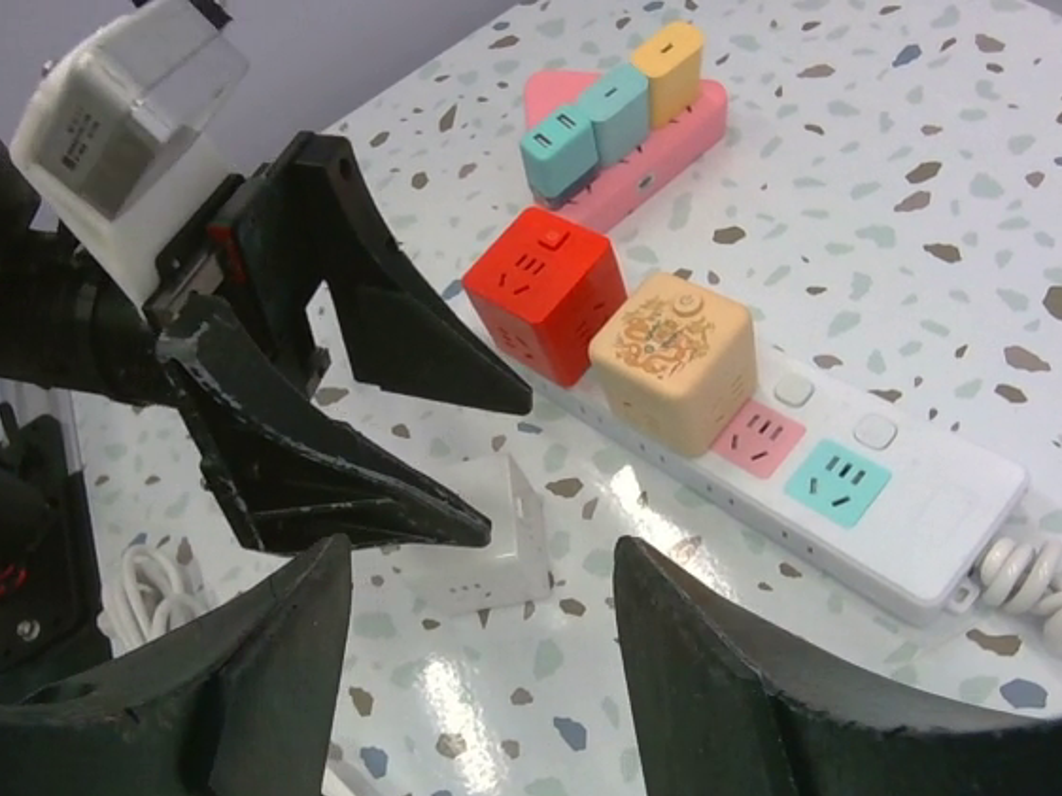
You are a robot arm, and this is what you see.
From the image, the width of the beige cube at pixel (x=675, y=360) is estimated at 7 cm.
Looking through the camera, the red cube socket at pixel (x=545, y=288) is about 36 cm away.
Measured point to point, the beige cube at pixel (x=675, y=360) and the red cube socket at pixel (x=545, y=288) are 8 cm apart.
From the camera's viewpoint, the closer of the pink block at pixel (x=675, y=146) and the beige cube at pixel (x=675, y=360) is the beige cube.
